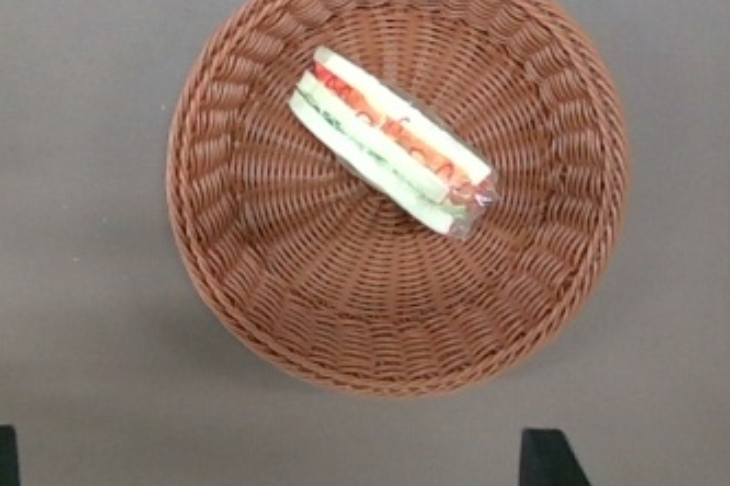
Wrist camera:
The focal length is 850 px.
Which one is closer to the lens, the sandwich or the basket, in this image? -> Should be the sandwich.
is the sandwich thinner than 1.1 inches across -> No.
